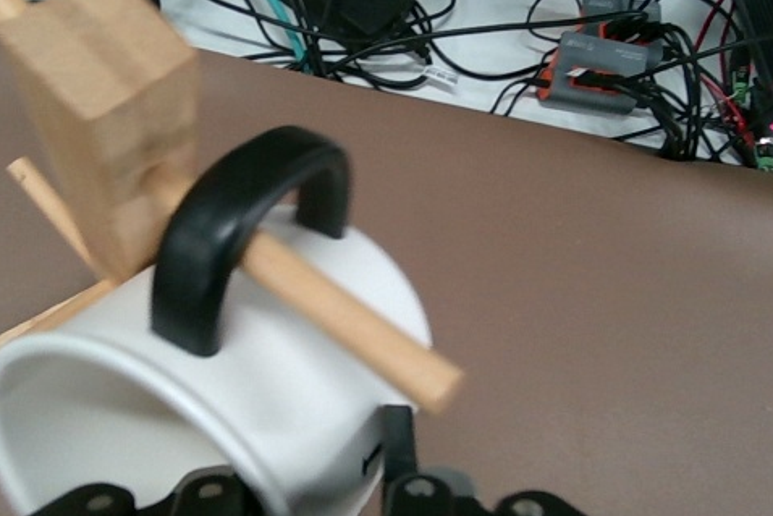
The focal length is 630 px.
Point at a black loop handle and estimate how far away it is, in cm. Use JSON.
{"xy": [214, 224], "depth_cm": 12.5}
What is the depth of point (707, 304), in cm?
55.6
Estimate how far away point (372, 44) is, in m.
0.555
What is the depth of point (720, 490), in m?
0.490
